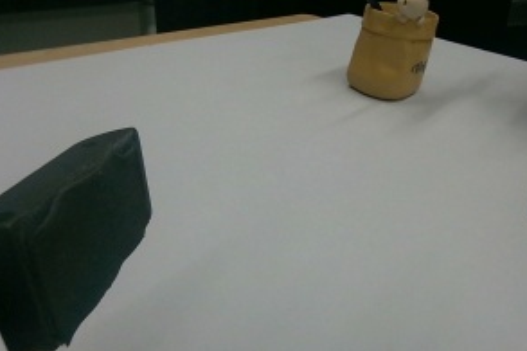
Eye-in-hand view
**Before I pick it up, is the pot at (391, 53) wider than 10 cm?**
nope

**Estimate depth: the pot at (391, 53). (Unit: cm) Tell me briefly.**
Looking through the camera, the pot at (391, 53) is about 36.0 cm away.

